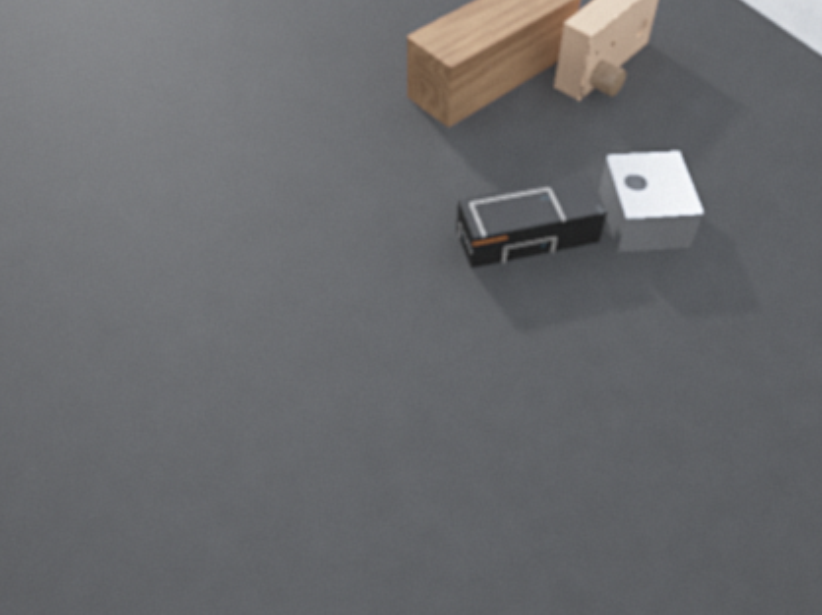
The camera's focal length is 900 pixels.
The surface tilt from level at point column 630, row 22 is 89°.
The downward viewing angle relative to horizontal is 53°.
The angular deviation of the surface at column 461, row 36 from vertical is 90°.
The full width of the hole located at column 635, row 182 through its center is 0.020m.
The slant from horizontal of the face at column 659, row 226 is 90°.
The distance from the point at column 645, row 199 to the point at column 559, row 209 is 0.068m.
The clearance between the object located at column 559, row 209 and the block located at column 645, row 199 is 0.012m.
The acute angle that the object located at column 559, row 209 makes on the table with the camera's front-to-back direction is 75°.
